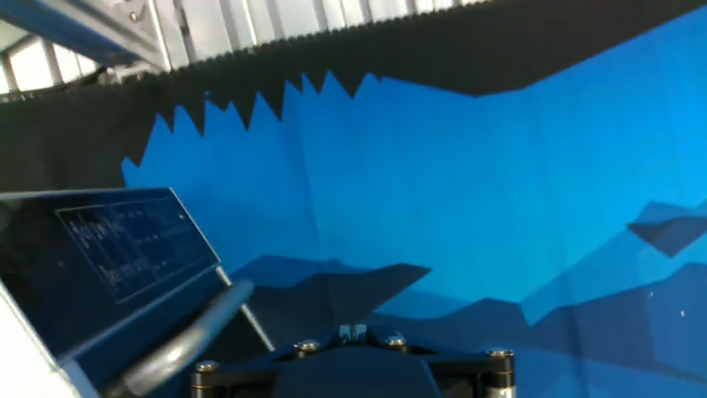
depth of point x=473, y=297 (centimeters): 45
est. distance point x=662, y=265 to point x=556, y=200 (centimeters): 11
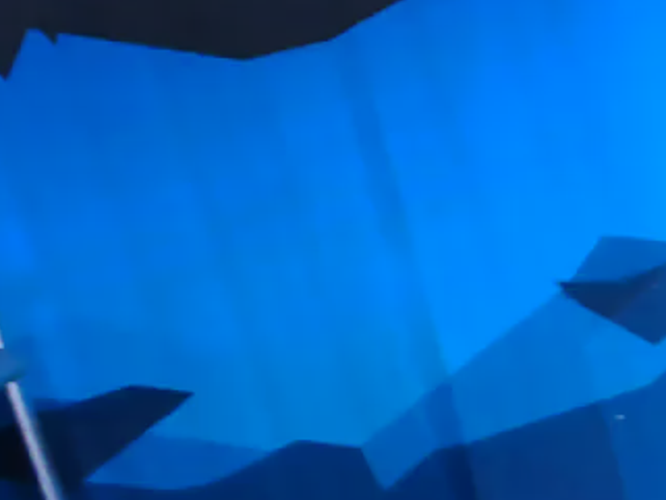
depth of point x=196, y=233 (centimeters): 43
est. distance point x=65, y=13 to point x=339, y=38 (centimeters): 12
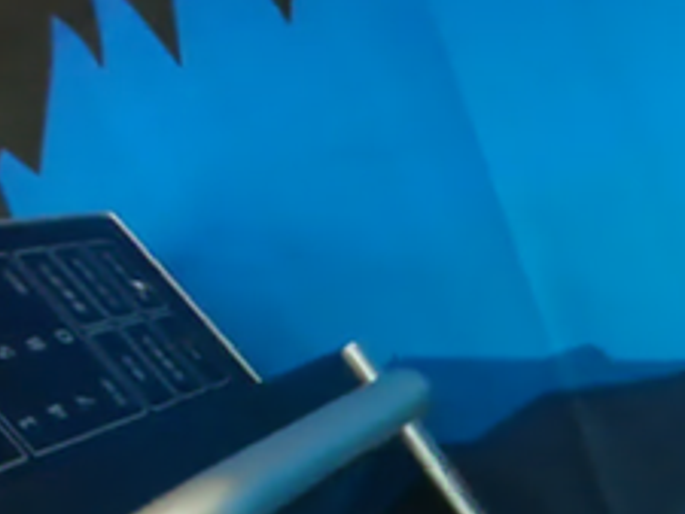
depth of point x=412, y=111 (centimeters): 43
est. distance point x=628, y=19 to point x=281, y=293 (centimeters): 14
